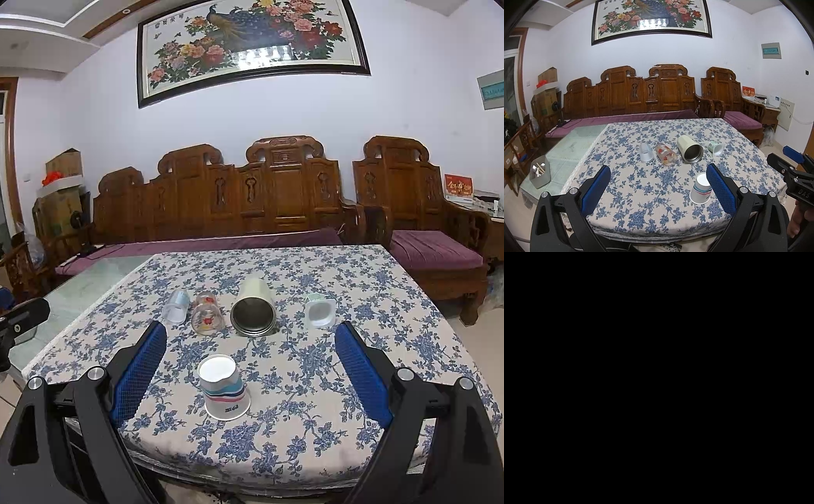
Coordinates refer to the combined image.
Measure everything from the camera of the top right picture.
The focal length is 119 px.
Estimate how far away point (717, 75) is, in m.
1.451
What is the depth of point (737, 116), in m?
1.282
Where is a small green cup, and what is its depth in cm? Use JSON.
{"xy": [716, 148], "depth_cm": 50.4}
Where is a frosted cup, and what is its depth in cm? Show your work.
Location: (645, 152)
Edges: (646, 143), (646, 163)
Size in the image = 163 − 143 = 20 px
Actual size ≈ 8.7 cm
Depth = focal length × actual size ÷ size in the image = 119 × 8.7 ÷ 20 = 51.8 cm
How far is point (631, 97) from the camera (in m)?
1.543
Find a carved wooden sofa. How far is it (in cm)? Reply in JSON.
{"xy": [639, 97], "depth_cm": 154.5}
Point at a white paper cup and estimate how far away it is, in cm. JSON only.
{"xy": [700, 189], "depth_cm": 28.3}
